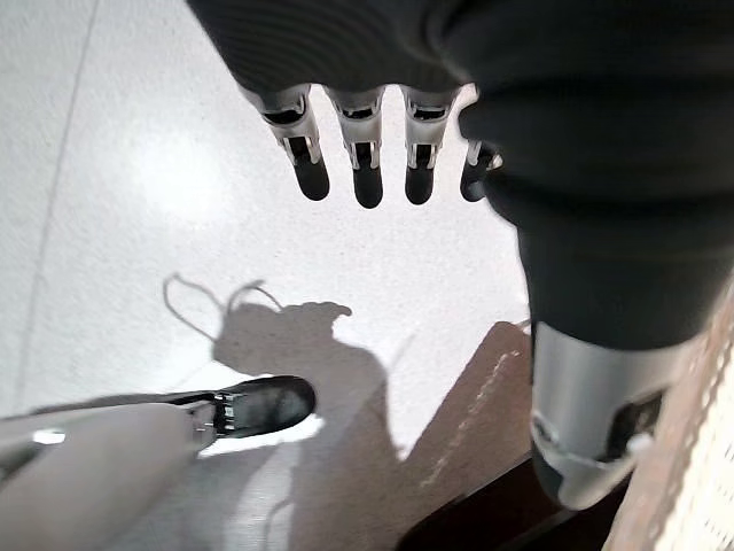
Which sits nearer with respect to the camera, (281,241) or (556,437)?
(556,437)

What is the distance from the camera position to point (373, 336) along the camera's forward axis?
0.528 m

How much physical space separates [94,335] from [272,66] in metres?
0.498

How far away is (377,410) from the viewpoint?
50.7cm

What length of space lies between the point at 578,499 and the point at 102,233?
0.576 metres

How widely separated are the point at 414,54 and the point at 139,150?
57.9 centimetres

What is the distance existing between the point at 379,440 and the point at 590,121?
0.503 m

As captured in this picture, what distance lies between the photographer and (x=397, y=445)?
0.501m

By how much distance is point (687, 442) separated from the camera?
19.2 cm

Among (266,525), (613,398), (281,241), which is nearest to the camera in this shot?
(613,398)

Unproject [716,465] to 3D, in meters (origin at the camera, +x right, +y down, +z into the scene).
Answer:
(0.183, 0.091, 0.191)

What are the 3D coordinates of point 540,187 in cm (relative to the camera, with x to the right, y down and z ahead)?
(2.6, -1.7, 5.6)

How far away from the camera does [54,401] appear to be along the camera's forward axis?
0.419 meters

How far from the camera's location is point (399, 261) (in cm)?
56.8

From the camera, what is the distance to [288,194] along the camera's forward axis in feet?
1.804

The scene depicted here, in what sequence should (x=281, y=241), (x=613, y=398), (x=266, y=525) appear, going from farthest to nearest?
(x=281, y=241)
(x=266, y=525)
(x=613, y=398)

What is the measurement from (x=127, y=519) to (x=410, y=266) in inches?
17.50

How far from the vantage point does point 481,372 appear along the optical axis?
55.3 cm

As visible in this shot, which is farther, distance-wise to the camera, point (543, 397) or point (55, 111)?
point (55, 111)

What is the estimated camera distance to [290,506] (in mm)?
460

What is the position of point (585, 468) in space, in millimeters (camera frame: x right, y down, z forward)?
(46, 37, 79)

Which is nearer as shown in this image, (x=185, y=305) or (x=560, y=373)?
(x=560, y=373)

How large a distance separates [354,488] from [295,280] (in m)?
0.294
